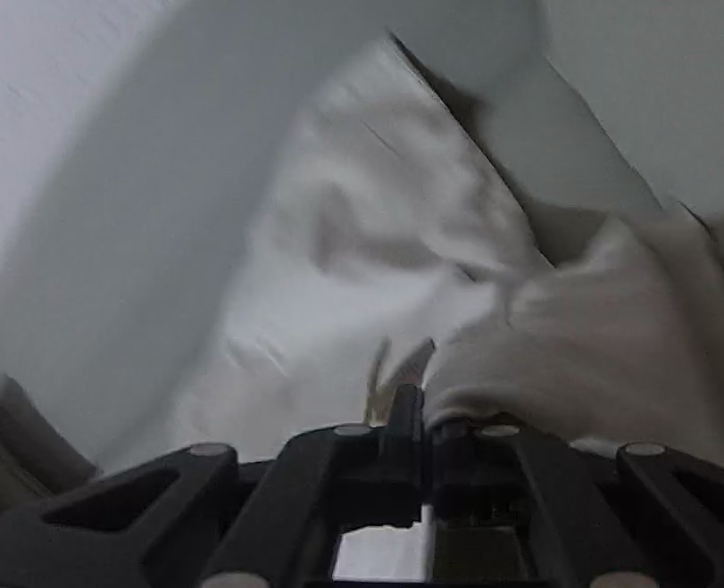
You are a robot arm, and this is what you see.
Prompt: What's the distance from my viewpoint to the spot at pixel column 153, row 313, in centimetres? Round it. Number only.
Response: 67

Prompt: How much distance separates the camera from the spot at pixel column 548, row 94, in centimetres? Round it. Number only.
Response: 43

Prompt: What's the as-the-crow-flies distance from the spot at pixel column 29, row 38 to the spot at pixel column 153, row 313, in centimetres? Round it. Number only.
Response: 33

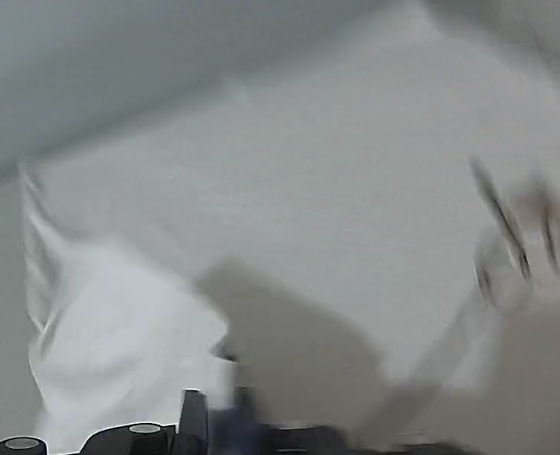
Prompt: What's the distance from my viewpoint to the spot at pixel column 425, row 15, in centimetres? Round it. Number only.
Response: 54

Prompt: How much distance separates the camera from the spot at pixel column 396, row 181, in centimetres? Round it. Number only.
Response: 36

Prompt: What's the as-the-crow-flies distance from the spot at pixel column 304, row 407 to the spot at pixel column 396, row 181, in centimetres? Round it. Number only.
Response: 18

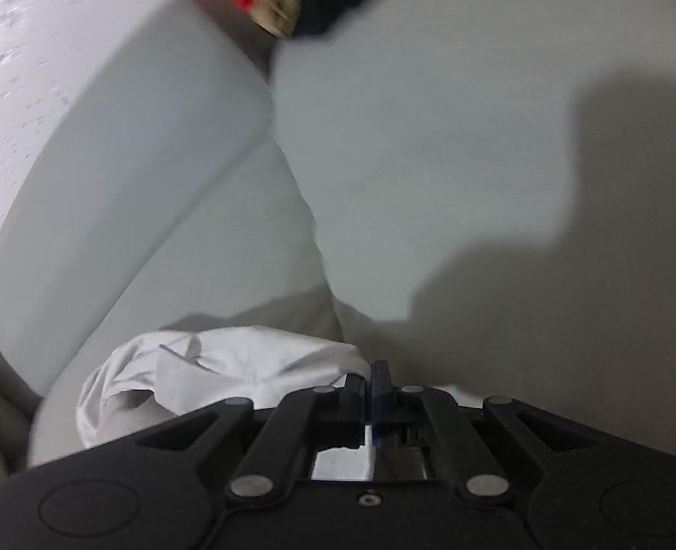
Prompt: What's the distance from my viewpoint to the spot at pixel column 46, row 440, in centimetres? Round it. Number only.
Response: 49

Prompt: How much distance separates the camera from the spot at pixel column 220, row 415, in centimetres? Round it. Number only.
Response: 8

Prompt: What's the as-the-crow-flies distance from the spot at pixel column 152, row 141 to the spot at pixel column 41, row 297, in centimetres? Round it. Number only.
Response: 36

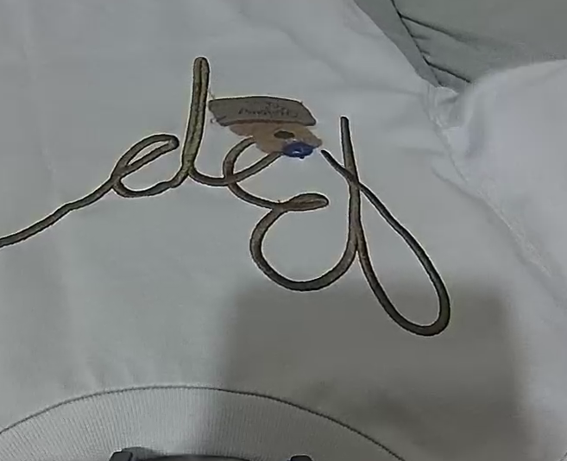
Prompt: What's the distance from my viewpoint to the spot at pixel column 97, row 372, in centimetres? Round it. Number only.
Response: 16

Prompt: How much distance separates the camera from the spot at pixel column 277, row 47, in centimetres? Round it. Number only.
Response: 34

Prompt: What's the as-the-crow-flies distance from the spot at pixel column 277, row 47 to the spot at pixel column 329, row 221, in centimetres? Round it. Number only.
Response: 14

